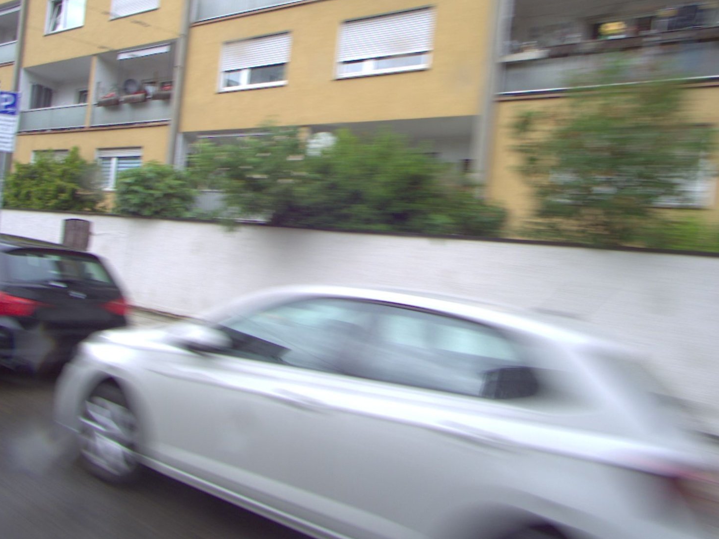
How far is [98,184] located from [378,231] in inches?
376

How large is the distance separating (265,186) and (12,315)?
3.96 m

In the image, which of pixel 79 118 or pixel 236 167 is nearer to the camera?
pixel 236 167

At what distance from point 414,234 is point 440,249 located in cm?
47

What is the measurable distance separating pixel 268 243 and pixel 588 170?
5.16 m

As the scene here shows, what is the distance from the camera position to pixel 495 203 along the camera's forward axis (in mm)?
10025

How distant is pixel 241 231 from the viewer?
8.85 m

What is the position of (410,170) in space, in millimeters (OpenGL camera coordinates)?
(778, 1461, -7527)

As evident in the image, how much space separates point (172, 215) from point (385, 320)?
8271mm

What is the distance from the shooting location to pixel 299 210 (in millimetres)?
8382

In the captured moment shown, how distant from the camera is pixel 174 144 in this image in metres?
14.2

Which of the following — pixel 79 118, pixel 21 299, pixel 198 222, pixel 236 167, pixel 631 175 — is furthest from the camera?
pixel 79 118

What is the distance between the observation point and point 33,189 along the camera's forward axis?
1237 cm

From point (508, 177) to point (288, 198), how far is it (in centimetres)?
459

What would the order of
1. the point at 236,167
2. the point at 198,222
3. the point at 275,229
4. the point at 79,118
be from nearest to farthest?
the point at 236,167, the point at 275,229, the point at 198,222, the point at 79,118

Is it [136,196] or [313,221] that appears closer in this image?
[313,221]

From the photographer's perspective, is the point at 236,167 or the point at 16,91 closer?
the point at 236,167

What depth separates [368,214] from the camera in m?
7.71

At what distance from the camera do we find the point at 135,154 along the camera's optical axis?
1523 cm

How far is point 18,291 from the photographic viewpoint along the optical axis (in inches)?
170

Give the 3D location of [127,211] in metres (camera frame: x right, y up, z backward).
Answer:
(-5.09, 1.22, -10.41)

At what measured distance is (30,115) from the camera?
1805cm

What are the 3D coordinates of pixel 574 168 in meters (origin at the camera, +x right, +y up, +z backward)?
(2.47, 1.11, -5.73)
